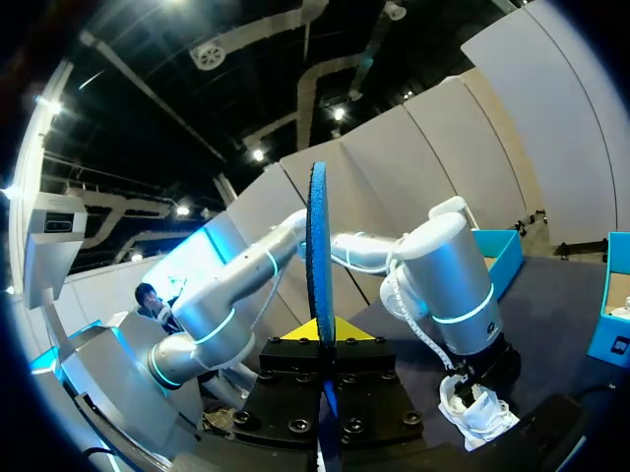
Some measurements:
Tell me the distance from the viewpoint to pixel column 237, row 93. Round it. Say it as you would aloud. ten feet
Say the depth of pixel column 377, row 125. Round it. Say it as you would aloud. six feet
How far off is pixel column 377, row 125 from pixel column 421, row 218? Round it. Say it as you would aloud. four feet
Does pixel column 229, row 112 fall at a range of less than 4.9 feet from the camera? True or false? false
